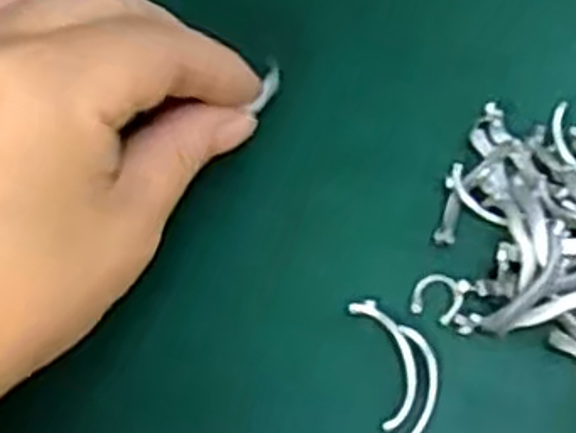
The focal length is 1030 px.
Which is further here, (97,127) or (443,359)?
(443,359)

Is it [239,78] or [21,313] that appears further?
[239,78]

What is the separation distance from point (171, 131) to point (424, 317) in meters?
0.08

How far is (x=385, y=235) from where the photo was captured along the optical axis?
0.955 ft

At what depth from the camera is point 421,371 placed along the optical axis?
0.893 ft

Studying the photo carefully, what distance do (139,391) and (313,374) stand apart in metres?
0.04

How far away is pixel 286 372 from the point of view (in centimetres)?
28.0

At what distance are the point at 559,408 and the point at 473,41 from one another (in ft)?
0.38

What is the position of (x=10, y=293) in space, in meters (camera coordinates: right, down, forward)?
(-0.058, 0.016, 0.233)

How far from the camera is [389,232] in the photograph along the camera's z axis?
29.1 centimetres

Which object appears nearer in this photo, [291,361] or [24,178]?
[24,178]

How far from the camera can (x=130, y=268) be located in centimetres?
25.5

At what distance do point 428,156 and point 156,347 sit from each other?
9.3cm

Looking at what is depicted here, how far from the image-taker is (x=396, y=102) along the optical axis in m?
0.31

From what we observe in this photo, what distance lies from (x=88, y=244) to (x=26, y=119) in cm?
3.0

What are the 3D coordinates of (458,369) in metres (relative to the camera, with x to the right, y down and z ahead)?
(0.045, 0.041, 0.273)

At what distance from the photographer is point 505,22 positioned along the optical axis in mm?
310

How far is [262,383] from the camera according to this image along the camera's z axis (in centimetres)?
28.0

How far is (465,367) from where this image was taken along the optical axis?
0.895 feet

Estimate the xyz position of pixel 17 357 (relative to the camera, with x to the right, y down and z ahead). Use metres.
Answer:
(-0.059, 0.031, 0.242)

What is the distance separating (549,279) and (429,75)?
0.257ft
